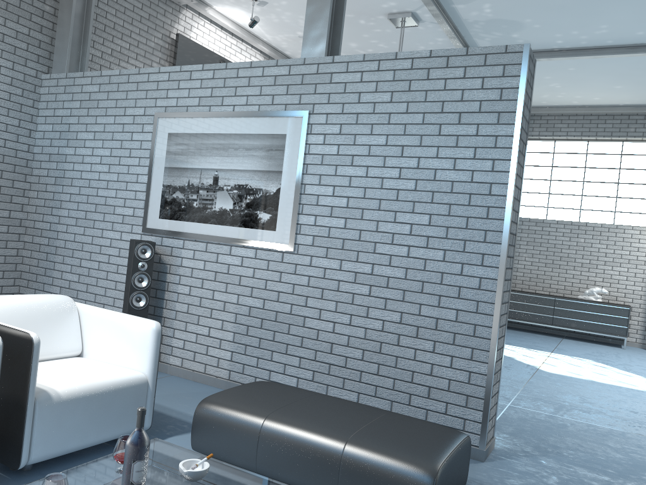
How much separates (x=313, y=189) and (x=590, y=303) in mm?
7009

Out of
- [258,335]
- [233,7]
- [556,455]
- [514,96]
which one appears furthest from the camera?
[233,7]

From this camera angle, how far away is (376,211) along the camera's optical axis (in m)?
3.73

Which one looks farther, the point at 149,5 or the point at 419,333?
the point at 149,5

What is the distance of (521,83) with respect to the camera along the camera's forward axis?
333cm

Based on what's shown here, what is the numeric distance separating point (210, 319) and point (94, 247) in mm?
1437

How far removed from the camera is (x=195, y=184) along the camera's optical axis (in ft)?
14.6

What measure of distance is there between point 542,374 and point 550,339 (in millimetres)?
3226

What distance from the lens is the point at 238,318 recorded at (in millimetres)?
4207

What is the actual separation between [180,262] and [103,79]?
1.89 metres

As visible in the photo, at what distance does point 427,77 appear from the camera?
3607 mm

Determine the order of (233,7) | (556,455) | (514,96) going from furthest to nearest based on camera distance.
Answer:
(233,7) → (556,455) → (514,96)

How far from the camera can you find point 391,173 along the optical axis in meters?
3.69

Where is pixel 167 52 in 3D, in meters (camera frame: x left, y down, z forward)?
(1.90, -2.32, 6.83)

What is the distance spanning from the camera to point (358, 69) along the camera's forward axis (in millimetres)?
3840

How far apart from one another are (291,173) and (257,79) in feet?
2.66

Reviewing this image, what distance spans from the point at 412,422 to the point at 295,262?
1.56 metres

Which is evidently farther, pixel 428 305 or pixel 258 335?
pixel 258 335

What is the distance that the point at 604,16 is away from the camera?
6190mm

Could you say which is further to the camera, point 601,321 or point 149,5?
point 601,321

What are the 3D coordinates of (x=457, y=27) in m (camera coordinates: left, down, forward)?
(-1.66, -2.65, 6.91)

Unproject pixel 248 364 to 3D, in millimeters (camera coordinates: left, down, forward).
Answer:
(554, 905, 4147)

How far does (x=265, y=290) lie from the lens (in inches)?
162
